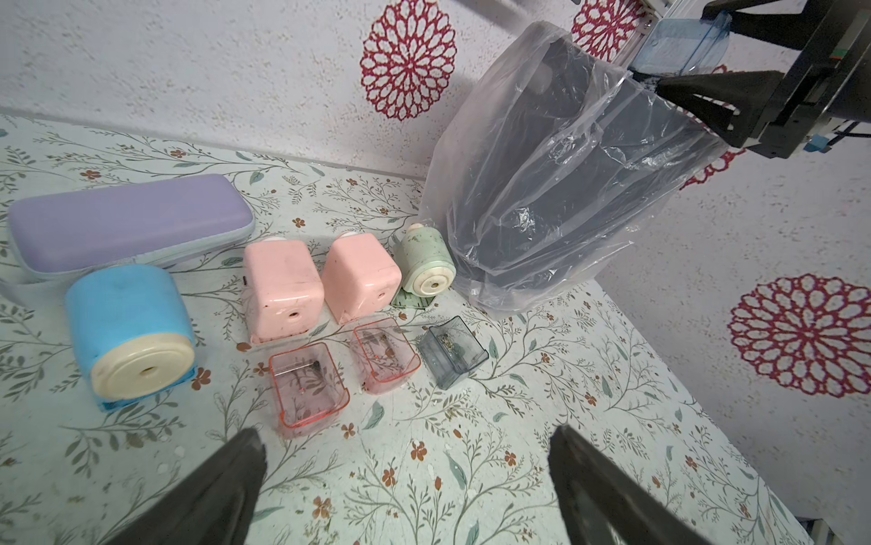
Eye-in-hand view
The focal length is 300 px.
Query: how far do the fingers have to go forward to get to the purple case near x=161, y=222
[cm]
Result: 19.5 cm from the fingertips.
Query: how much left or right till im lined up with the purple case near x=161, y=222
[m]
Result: Best guess: 0.223 m to the left.
